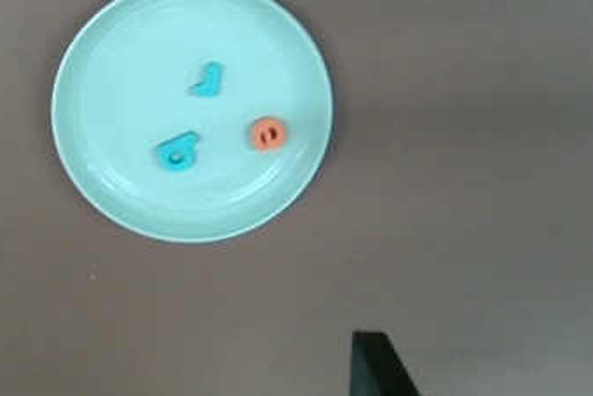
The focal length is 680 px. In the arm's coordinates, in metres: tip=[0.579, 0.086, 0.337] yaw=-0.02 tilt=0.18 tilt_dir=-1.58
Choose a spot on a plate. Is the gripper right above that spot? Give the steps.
Plate: at (170, 79)
Where the gripper would land: (181, 48)
Offset right in the image ≈ -0.009 m
Offset up in the image ≈ -0.022 m
Image right, in the arm's axes = (cos(yaw), sin(yaw)) = (cos(-0.02), sin(-0.02)) = (1.000, -0.020)
Image up, in the arm's axes = (-sin(yaw), cos(yaw)) = (0.020, 1.000)
Move = offset right × image right + offset up × image up = -0.009 × (1.000, -0.020) + (-0.022) × (0.020, 1.000) = (-0.009, -0.022) m
Target = tip + move = (0.579, 0.086) + (-0.009, -0.022) = (0.570, 0.064) m
Distance to move = √((-0.009)² + (-0.022)²) = 0.024 m
Lined up (within 0.02 m)? 0.024 ≥ 0.02, so no
